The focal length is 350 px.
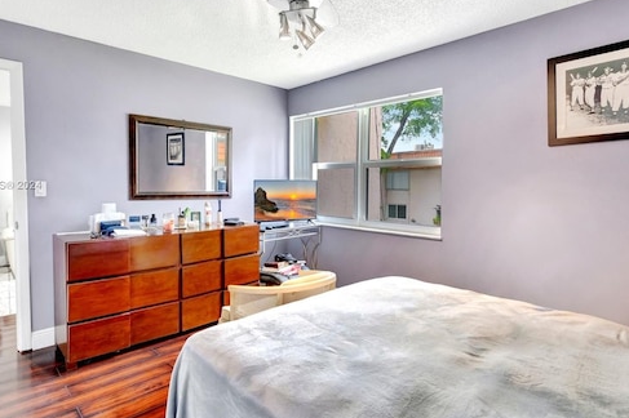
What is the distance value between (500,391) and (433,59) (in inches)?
111

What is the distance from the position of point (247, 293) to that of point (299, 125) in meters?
3.03

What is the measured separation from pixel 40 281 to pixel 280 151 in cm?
282

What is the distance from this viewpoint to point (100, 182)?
2973mm

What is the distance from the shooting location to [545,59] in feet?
8.51

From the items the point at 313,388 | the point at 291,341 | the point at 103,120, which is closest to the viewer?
the point at 313,388

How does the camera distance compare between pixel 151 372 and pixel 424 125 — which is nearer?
pixel 151 372

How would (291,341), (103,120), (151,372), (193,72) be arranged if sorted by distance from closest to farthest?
(291,341) → (151,372) → (103,120) → (193,72)

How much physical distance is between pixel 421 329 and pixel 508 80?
7.14 ft

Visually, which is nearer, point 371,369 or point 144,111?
point 371,369

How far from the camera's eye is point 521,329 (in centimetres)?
160

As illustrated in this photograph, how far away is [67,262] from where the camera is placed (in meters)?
2.37

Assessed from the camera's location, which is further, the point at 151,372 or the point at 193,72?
the point at 193,72

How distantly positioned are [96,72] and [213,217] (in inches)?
68.7

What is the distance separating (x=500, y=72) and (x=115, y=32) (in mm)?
3060

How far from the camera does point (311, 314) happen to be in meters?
1.68

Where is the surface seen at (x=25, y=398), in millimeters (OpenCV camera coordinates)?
(-1755, 1140, 2099)

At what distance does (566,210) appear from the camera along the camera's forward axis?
2.59 metres

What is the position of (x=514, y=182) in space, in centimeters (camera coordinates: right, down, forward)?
(150, -21, 281)

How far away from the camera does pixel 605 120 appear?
2410 mm

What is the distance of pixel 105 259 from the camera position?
2533mm

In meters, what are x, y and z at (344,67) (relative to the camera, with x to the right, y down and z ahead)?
(0.30, -1.50, 3.68)

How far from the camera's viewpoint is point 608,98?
239 centimetres
